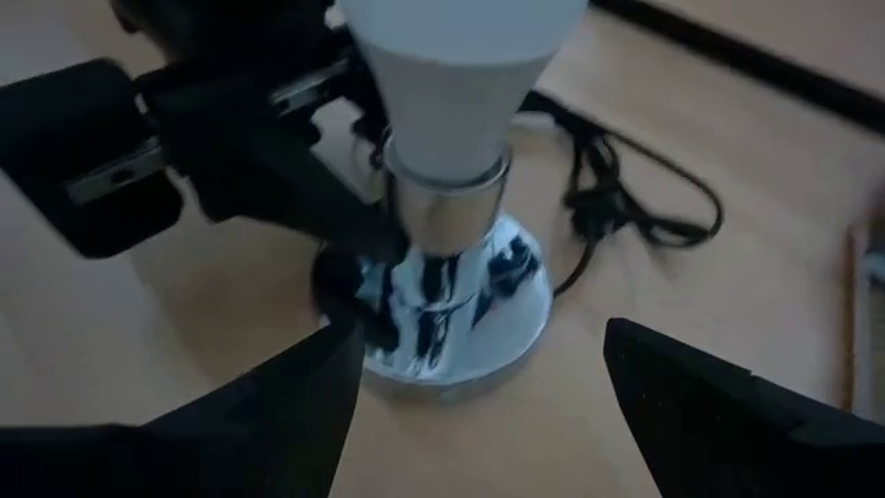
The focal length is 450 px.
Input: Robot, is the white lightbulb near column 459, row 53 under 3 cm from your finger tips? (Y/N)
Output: N.
